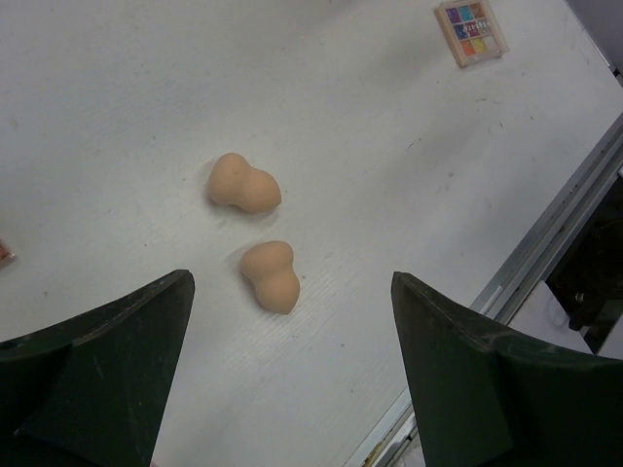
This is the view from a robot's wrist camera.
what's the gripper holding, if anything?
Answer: nothing
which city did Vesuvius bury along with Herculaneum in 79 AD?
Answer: Pompeii
how far from the multicoloured palette seen at [472, 17] are the gripper tips right now
Answer: About 43.1 centimeters
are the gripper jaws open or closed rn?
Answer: open
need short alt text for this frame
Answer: Robot gripper above a white table with two tan peanut-shaped objects
